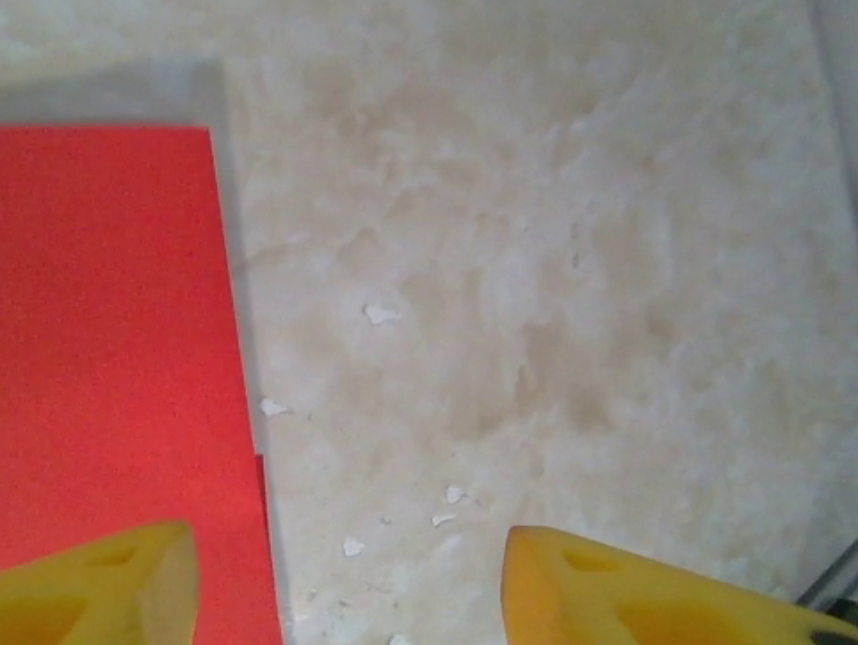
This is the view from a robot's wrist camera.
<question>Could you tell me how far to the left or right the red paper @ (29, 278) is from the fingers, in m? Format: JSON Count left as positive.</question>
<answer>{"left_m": 0.084}</answer>
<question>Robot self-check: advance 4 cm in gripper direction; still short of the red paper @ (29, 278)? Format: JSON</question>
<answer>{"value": true}</answer>
